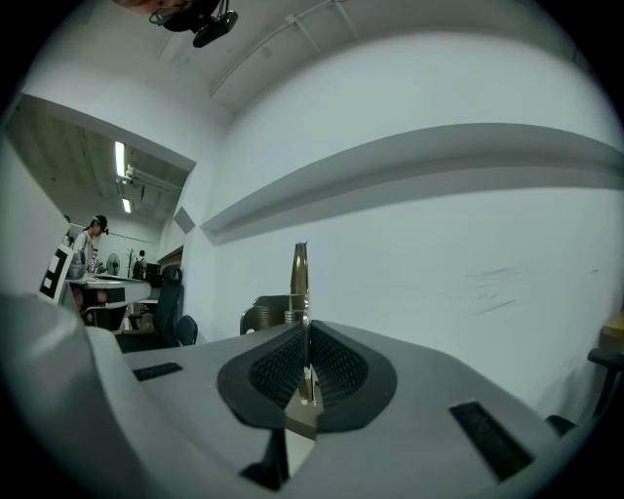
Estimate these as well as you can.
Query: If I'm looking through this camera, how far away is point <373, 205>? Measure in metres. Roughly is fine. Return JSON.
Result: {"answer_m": 0.50}
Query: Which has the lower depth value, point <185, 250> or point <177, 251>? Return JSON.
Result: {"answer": "point <185, 250>"}
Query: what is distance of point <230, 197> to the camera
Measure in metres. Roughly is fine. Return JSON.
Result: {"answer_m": 0.80}
